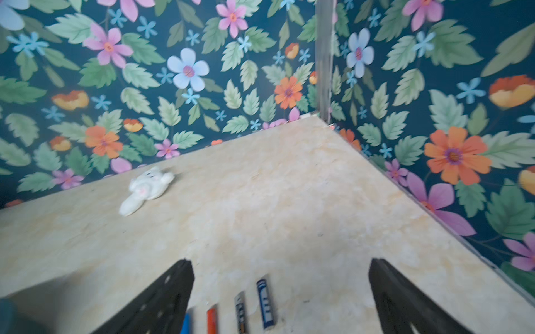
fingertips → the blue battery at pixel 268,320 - 16.7 cm
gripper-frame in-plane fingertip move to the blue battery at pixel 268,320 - Left by 0.6 cm / down by 15.7 cm
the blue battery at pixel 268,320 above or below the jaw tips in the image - Below
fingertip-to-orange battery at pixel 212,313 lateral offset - Left by 7.4 cm
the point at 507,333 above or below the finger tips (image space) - Below
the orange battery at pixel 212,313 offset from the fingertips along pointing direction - 6.5 cm
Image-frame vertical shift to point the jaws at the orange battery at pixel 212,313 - Down
